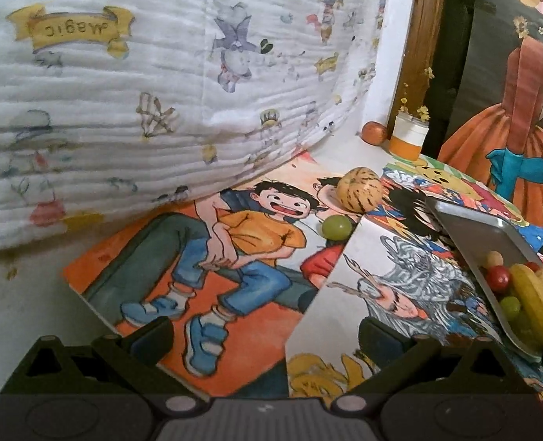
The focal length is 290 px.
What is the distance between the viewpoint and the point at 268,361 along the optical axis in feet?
0.47

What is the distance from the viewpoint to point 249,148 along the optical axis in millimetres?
262

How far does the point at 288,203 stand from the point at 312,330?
0.17 meters

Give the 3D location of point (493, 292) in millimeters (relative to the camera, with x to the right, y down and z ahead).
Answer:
(235, 69, 234)

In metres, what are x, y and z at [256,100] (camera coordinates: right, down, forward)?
(-0.013, -0.106, 0.242)

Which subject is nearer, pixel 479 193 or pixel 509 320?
pixel 509 320

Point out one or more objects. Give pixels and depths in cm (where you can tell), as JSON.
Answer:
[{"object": "green grape", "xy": [337, 227], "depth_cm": 26.2}, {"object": "quilted cartoon blanket", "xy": [126, 107], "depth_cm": 14.6}, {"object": "striped yellow melon", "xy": [359, 191], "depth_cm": 30.3}, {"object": "small orange fruit", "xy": [374, 133], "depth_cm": 65.3}, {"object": "orange-and-white jar", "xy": [408, 138], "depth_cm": 59.1}, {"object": "orange dress", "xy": [518, 134]}]

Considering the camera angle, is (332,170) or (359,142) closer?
(332,170)

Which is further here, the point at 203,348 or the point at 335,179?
the point at 335,179

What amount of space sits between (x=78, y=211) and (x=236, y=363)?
131 millimetres

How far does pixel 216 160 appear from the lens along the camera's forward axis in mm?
235

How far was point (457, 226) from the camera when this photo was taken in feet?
1.19

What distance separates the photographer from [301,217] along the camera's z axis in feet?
0.97

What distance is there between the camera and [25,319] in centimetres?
12.8

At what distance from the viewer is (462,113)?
28.99 inches

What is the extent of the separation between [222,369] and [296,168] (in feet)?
1.01

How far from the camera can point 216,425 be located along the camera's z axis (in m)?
0.05

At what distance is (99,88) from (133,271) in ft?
0.39
